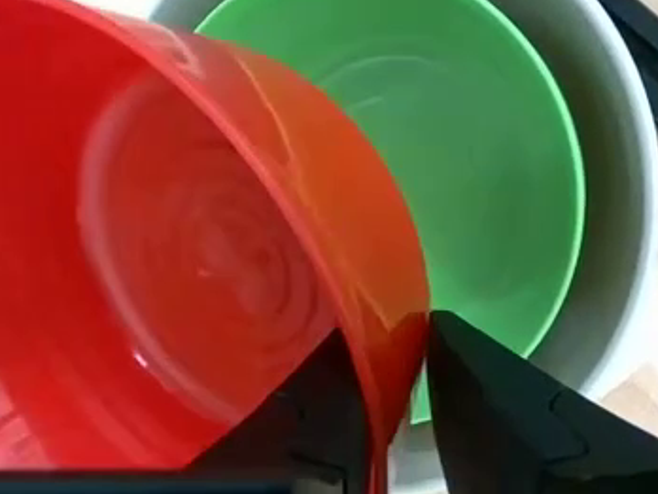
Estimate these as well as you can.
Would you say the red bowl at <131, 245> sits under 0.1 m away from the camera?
no
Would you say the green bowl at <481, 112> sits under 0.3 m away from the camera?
yes
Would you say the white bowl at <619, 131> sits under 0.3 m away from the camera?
yes
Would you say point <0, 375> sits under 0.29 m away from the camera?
yes
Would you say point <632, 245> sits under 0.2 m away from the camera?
yes
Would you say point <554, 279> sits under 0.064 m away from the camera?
no
